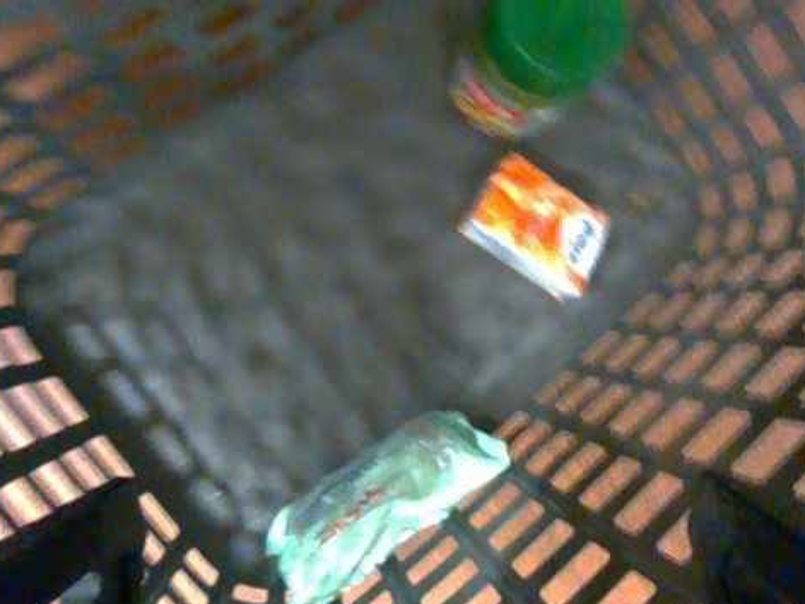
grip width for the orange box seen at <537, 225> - 5cm.
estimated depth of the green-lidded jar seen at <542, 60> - 26cm.
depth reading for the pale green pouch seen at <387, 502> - 25cm.
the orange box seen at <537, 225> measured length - 8cm.
